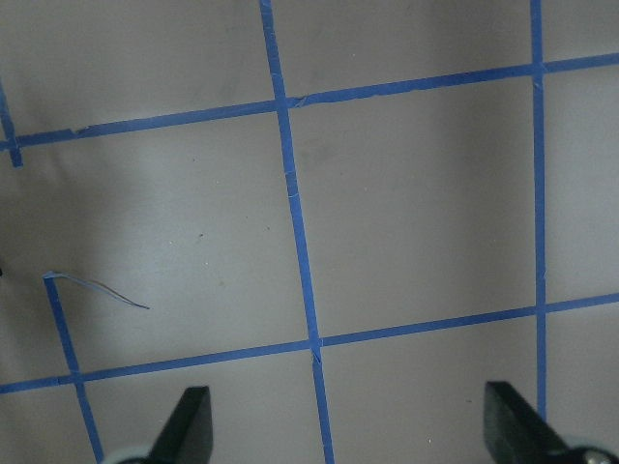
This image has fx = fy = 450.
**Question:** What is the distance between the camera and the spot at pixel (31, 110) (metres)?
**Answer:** 0.400 m or so.

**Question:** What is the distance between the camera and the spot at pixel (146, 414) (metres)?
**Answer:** 0.475 m or so.

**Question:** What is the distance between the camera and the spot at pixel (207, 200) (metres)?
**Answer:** 0.427 m or so.

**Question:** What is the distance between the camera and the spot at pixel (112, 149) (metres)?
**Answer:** 0.411 m or so.

